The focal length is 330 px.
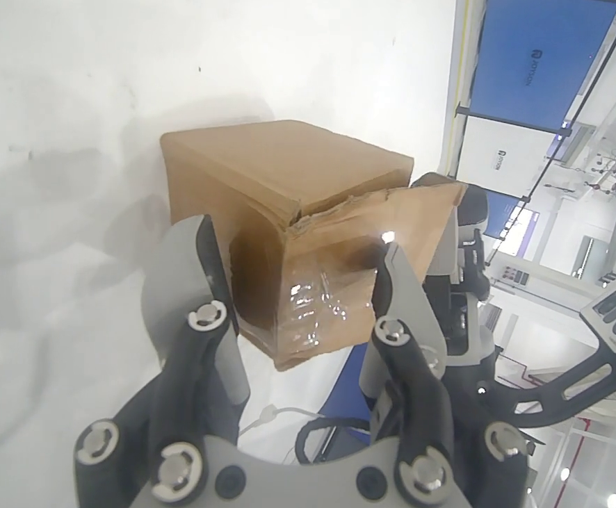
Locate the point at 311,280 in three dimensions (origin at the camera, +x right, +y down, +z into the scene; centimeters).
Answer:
(0.1, 0.9, 11.6)

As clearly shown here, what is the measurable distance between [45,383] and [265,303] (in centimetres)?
10.3

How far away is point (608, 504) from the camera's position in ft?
15.661

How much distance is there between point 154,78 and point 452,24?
1.529 ft

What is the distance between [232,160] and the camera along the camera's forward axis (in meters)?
0.123

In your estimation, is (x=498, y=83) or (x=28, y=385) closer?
(x=28, y=385)

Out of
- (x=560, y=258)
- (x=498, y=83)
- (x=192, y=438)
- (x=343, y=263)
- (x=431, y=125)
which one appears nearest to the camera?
(x=192, y=438)

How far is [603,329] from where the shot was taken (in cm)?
17.3

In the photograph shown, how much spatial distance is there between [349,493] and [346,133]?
0.276 m

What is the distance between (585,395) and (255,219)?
0.658 ft

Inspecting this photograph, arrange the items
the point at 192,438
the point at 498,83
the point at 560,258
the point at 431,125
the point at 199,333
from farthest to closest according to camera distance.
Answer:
the point at 560,258 > the point at 498,83 > the point at 431,125 > the point at 199,333 > the point at 192,438

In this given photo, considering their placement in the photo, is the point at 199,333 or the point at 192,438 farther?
the point at 199,333

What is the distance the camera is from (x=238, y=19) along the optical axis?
0.488 feet

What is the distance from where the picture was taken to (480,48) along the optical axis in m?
2.961

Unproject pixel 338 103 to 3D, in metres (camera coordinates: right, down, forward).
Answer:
(0.023, -0.117, 0.256)

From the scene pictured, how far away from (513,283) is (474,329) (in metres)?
6.317

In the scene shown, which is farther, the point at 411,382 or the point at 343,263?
the point at 343,263

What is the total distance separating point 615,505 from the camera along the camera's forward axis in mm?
4649

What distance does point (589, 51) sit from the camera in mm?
2429

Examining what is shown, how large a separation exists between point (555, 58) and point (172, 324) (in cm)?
366.4

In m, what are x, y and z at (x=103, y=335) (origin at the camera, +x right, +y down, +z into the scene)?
(-0.095, 0.038, 0.151)

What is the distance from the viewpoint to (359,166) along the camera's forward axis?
0.133 meters

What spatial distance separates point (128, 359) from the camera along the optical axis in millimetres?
170
